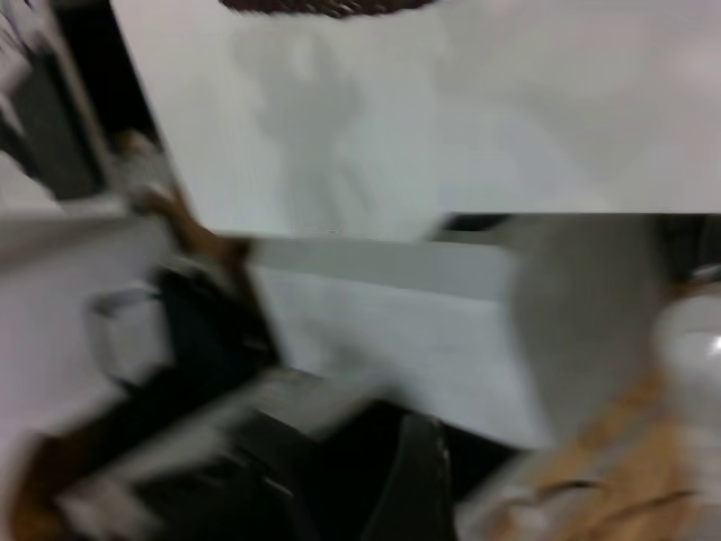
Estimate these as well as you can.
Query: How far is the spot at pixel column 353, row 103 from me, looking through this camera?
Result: 0.533 metres.
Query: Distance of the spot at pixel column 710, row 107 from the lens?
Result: 0.327 metres.
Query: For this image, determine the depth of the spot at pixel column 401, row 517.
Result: 0.091 metres.
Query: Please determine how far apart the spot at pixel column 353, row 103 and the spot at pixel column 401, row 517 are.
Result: 0.472 metres.
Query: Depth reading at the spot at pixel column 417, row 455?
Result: 0.107 metres.
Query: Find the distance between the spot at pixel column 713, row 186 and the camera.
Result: 0.342 metres.
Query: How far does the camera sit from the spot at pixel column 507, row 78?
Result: 0.410 metres.
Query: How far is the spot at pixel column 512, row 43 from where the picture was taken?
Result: 0.398 metres.
